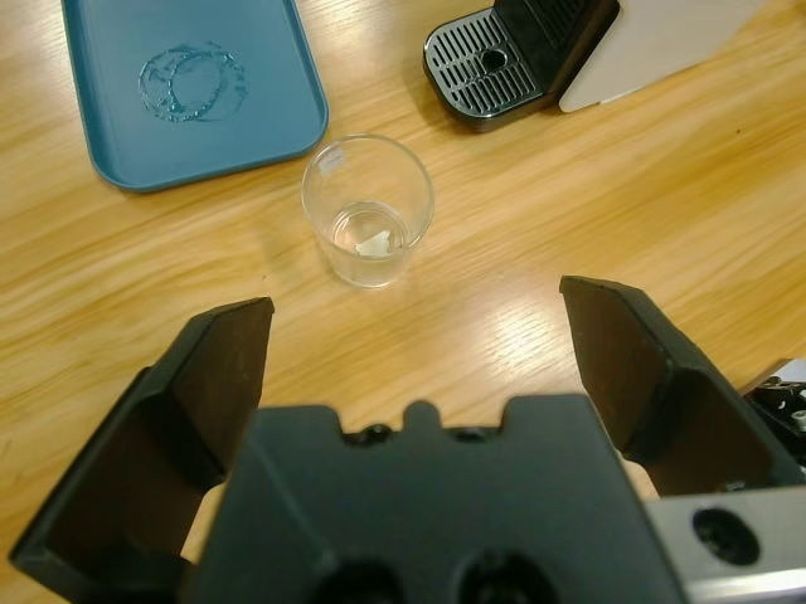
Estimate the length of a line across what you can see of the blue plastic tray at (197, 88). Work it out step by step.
True span ≈ 17.2 cm
Edge pixels: (79, 100), (311, 59)
Span in the image = √((311 - 79)² + (100 - 59)²) = 236 px
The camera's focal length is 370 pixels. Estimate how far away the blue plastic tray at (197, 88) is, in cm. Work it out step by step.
Depth = focal length · true span / span in the image = 370 · 17.2 / 236 = 27.0 cm
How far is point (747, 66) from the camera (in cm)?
35.0
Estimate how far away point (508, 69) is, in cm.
28.8
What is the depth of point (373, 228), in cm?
28.5
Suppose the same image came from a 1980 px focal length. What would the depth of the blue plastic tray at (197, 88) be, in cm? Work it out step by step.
Depth = focal length · true span / span in the image = 1980 · 17.2 / 236 = 144.3 cm
